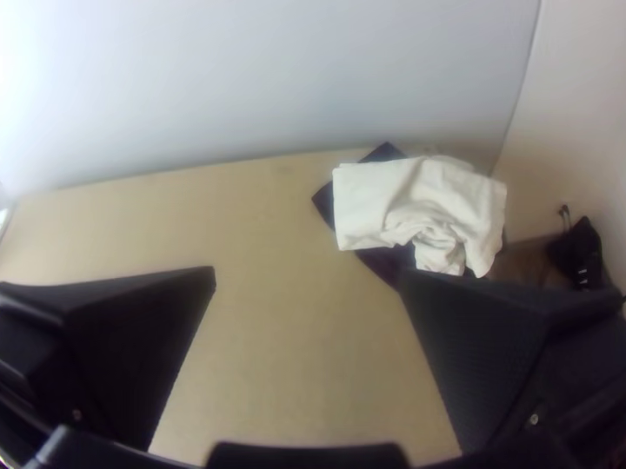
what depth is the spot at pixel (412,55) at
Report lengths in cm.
51.0 cm.

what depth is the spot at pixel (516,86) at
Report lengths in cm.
55.4 cm.

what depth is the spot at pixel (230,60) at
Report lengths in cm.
50.4 cm.

